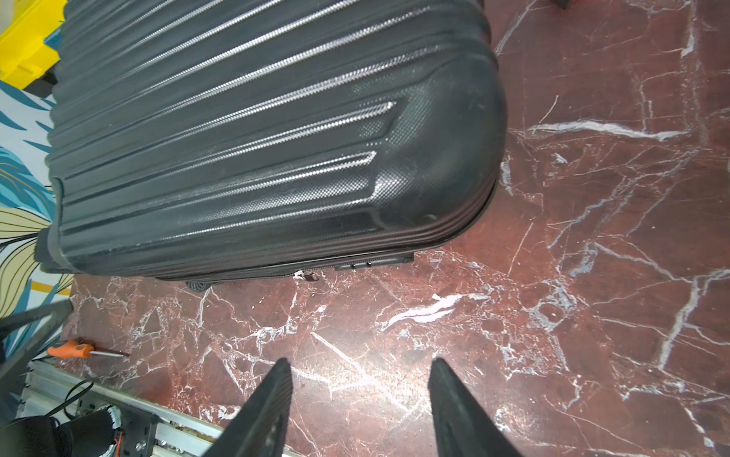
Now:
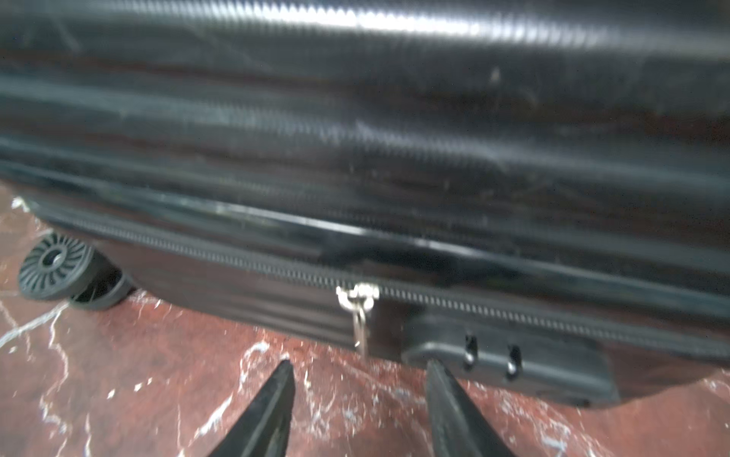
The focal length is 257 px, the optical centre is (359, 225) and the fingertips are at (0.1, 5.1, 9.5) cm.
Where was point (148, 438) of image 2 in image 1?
[275, 315]
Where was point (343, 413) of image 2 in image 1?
[342, 282]
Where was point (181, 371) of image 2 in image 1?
[272, 290]
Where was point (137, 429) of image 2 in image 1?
[269, 314]
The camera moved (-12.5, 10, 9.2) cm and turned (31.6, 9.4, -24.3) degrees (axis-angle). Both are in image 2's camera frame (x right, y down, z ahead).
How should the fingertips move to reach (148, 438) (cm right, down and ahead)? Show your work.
Same point in image 1: (275, 315)
Lens distortion: small, but non-square pixels can throw off triangulation
Estimated depth ≈ 15.0 cm
Right of the camera ≈ -12.4 cm
Down from the camera ≈ 11.6 cm
Offset = (right, down, depth) - fingertips = (-12.4, 11.6, 15.0) - (0.1, 5.1, 9.5) = (-12.5, 6.5, 5.5) cm
If I closed now, would that point be between the fingertips? no
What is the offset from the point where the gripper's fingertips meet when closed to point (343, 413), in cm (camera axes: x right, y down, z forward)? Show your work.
Same point in image 1: (342, 282)
Lens distortion: small
With the camera's turn undone = (342, 282) rotated by (-31.6, -9.4, 24.3) degrees = (217, 444)
Parallax in x = 217 - 343 = -126 px
Pixels from centre = 217 - 359 = -142 px
Depth = (focal length * move right - pixels from centre * move ahead) / parallax = (257 * (-12.5) - (-142) * 9.2) / (-126) = (-3212.5 - (-1306.4)) / (-126) = -1906.1 / (-126) = 15.1 cm
Right of the camera ≈ -0.9 cm
Down from the camera ≈ 10.3 cm
Offset = (right, down, depth) - fingertips = (-0.9, 10.3, 15.1) - (0.1, 5.1, 9.5) = (-1.0, 5.2, 5.6) cm
If I closed now, would that point be between the fingertips? no
